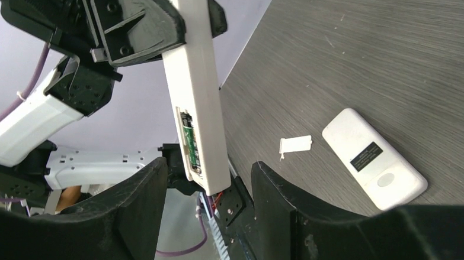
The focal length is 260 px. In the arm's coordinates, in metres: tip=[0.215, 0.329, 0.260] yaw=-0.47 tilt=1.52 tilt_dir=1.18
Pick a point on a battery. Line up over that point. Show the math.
Battery: pixel (185, 116)
Spot straight below the gripper: (404, 224)
Offset right in the picture: about -0.006 m
Offset up in the picture: about 0.032 m
Picture right, in the arm's axes = (cos(yaw), sin(yaw)) = (cos(-0.47), sin(-0.47)) = (0.892, -0.453)
Picture up, in the arm's axes = (-sin(yaw), cos(yaw)) = (0.453, 0.892)
Move = offset right * picture right + offset up * picture up = -0.006 * (0.892, -0.453) + 0.032 * (0.453, 0.892) = (0.009, 0.031) m
Goal = tip + move = (0.215, 0.329) + (0.009, 0.031) = (0.224, 0.360) m
Length of the move = sqrt(0.009^2 + 0.031^2) = 0.032 m
Lined up already (within 0.02 m)? 0.032 >= 0.02, so no
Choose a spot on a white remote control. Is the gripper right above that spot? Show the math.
White remote control: pixel (393, 183)
Spot straight below the gripper: (404, 224)
Offset right in the picture: about 0.011 m, after correcting for the viewing angle (in raw pixels, the point is left of the landing spot)
Offset up in the picture: about 0.037 m
Picture right, in the arm's axes = (cos(yaw), sin(yaw)) = (cos(-0.47), sin(-0.47)) = (0.892, -0.453)
Picture up, in the arm's axes = (-sin(yaw), cos(yaw)) = (0.453, 0.892)
Move = offset right * picture right + offset up * picture up = 0.011 * (0.892, -0.453) + 0.037 * (0.453, 0.892) = (0.027, 0.028) m
Goal = tip + move = (0.215, 0.329) + (0.027, 0.028) = (0.242, 0.357) m
Length of the move = sqrt(0.027^2 + 0.028^2) = 0.039 m
Lined up (within 0.02 m)? 0.039 >= 0.02, so no
